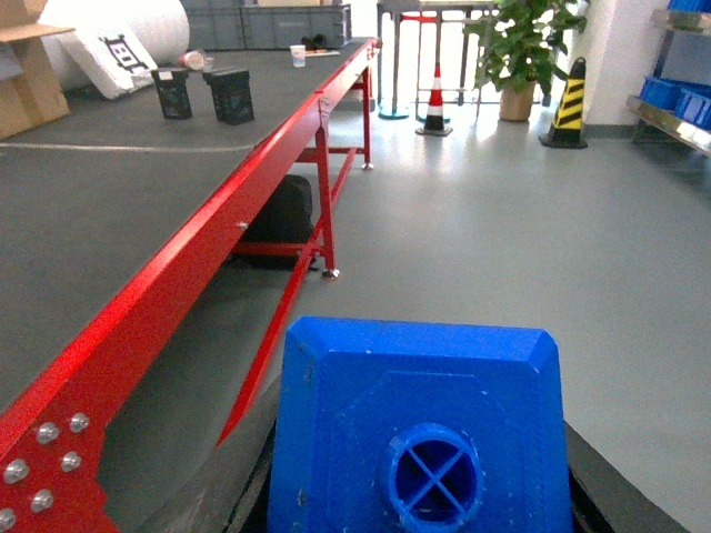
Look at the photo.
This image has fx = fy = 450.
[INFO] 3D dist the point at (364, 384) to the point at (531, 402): 24 millimetres
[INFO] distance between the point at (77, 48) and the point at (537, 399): 1846 millimetres
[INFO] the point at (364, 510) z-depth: 63 millimetres
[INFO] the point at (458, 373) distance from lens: 64 millimetres
